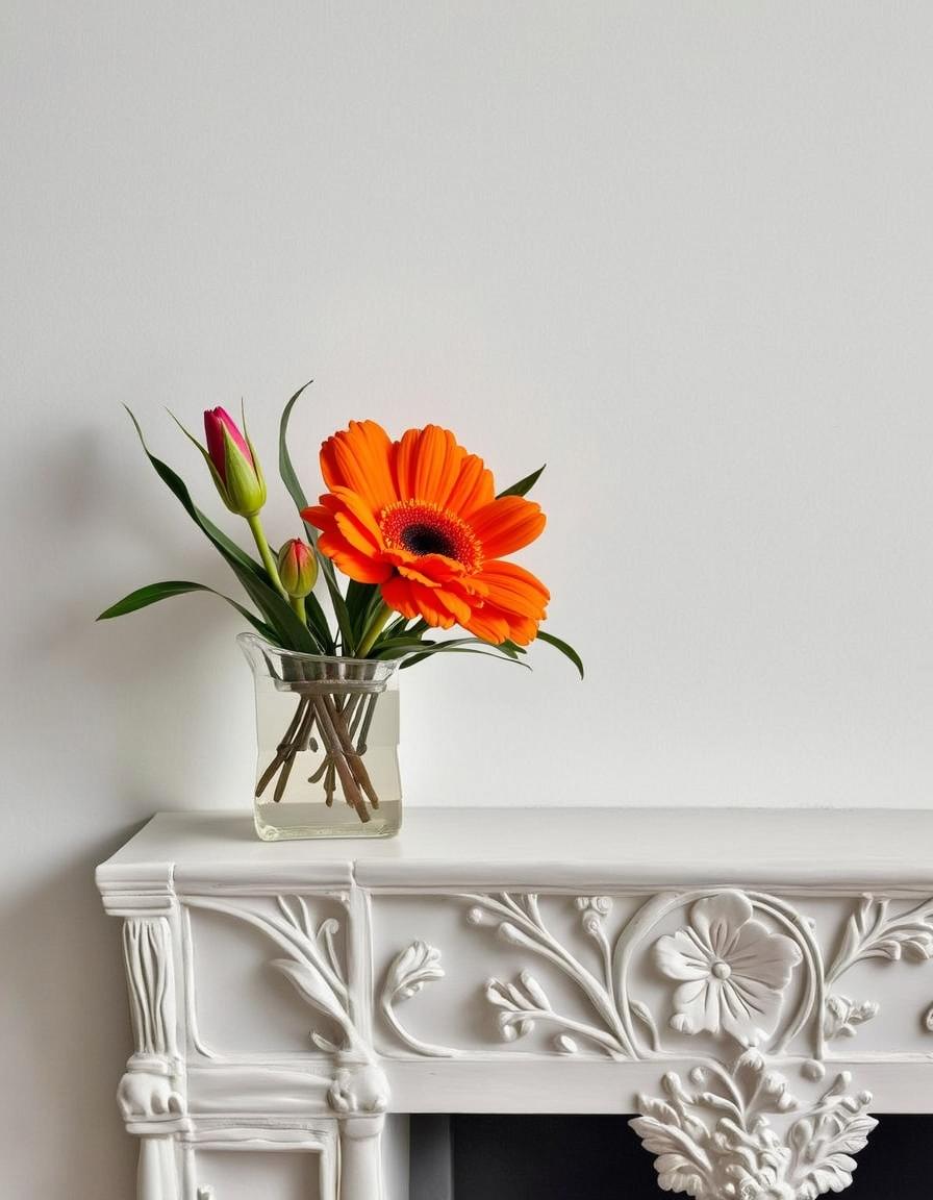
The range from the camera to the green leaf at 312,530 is 99 cm.
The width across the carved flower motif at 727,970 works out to 8 cm.
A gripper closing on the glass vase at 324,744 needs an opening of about 8 cm.
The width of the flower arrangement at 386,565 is 25 cm.
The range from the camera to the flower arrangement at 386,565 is 87 cm.
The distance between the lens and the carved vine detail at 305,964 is 91 cm.
